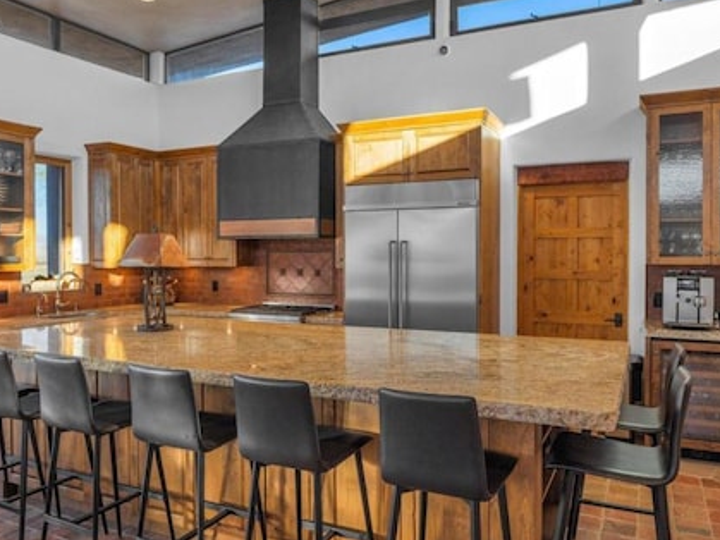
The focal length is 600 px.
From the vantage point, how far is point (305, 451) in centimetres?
210

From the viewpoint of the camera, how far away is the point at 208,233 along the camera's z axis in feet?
20.2

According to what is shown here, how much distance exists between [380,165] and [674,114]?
219 cm

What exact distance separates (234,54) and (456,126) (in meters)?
3.01

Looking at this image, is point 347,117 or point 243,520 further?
point 347,117

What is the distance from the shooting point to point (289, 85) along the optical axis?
544cm

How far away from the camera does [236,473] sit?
2.81 meters

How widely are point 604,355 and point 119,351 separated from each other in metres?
2.27

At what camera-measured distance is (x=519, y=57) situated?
4.93 meters

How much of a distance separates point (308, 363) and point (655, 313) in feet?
10.6

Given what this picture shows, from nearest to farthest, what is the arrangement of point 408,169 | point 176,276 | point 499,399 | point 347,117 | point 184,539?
point 499,399, point 184,539, point 408,169, point 347,117, point 176,276

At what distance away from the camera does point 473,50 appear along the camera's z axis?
5105mm

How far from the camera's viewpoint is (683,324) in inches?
164

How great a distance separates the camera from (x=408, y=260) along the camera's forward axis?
4.65m

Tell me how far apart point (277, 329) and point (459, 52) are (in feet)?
9.87

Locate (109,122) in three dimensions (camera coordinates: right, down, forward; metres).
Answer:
(-2.58, -1.51, 6.17)

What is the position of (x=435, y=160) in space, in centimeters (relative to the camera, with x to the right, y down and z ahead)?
(59, -85, 460)

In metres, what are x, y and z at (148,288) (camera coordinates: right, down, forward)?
(-1.30, 0.11, 3.69)

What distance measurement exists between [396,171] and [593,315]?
1.99 m

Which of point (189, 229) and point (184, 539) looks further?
point (189, 229)

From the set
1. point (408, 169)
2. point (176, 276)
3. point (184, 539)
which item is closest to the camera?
point (184, 539)

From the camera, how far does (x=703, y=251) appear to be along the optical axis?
4.16m
